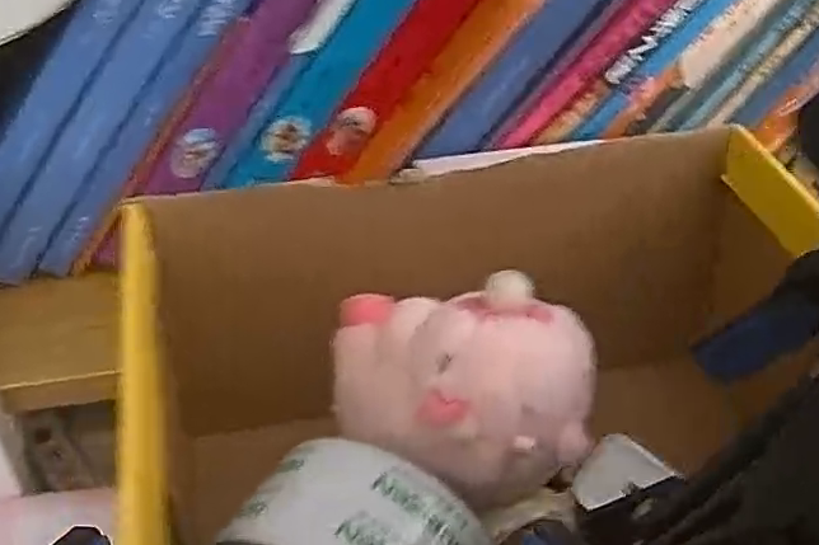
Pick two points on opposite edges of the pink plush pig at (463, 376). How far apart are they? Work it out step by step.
Actual size ≈ 6.4 cm
Edges: (451, 300), (486, 509)
Apparent size = sqrt((486 - 451)^2 + (509 - 300)^2) = 212 px
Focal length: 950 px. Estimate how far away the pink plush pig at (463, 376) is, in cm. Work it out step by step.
Distance from the camera = focal length * actual size / apparent size = 950 * 6.4 / 212 = 28.7 cm
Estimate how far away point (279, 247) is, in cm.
34.5
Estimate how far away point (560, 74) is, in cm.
39.9
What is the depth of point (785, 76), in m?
0.417
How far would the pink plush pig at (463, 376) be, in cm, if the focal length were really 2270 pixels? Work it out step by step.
Distance from the camera = focal length * actual size / apparent size = 2270 * 6.4 / 212 = 68.5 cm
